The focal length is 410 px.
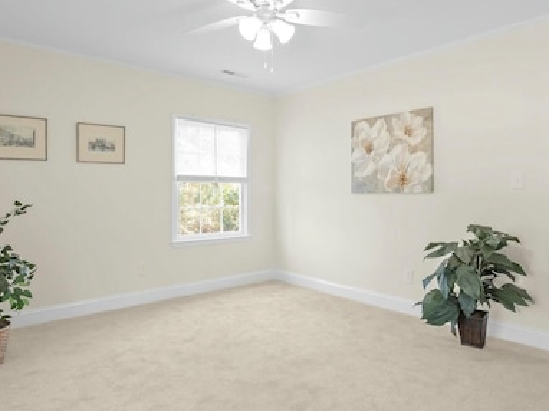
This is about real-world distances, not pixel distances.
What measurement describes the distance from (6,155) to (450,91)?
3927mm

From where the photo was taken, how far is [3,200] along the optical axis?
147 inches

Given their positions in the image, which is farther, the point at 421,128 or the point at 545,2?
the point at 421,128

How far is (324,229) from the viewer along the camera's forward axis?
4882 mm

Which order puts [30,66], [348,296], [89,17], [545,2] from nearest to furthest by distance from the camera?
[545,2] < [89,17] < [30,66] < [348,296]

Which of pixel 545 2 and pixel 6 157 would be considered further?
pixel 6 157

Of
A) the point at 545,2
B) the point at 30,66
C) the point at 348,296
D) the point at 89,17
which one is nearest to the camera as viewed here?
the point at 545,2

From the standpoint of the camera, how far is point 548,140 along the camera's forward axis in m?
2.94

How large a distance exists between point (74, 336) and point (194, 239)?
1707 millimetres

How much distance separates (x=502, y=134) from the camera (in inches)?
127

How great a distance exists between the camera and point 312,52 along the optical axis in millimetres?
3883

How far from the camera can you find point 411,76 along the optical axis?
3.92 meters

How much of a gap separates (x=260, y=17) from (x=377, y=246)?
259 centimetres

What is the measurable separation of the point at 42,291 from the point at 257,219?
2.51 m

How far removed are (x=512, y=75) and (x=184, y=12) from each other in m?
2.59

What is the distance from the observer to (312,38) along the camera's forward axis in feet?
11.6

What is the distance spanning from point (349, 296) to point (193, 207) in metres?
2.09

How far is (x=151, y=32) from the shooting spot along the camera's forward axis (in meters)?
3.51

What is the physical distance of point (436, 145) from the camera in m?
3.70

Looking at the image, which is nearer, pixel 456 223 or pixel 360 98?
pixel 456 223

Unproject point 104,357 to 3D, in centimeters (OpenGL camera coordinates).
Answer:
(-121, -109, -306)

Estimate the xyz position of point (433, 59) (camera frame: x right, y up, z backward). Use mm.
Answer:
(1486, 1358, -3733)

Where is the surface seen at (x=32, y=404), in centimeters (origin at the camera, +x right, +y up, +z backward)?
(-134, -111, -240)
